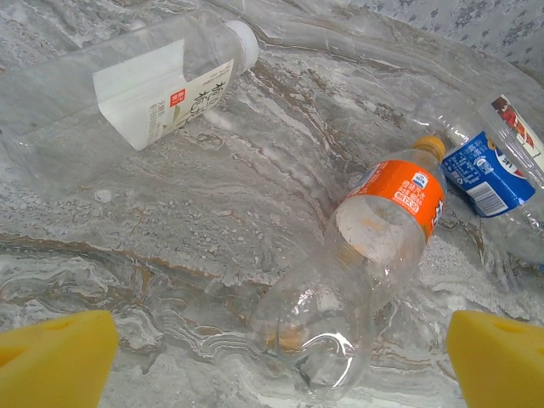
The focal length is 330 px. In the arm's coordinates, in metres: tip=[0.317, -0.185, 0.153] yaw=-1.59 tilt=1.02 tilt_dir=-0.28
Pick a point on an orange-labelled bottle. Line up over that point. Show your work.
Orange-labelled bottle: pixel (382, 229)
Where the gripper would land: (194, 363)
Offset right in the image ≈ 0.101 m
Offset up in the image ≈ 0.079 m
Image right, in the arm's axes = (cos(yaw), sin(yaw)) = (cos(-1.59), sin(-1.59)) = (-0.019, -1.000)
Image up, in the arm's axes = (-sin(yaw), cos(yaw)) = (1.000, -0.019)
Move = offset right × image right + offset up × image up = 0.101 × (-0.019, -1.000) + 0.079 × (1.000, -0.019) = (0.077, -0.103) m
Target = tip + move = (0.317, -0.185) + (0.077, -0.103) = (0.394, -0.288) m
Length of the move = √(0.077² + (-0.103)²) = 0.129 m
Lined up to begin with (within 0.02 m)? 0.129 ≥ 0.02, so no
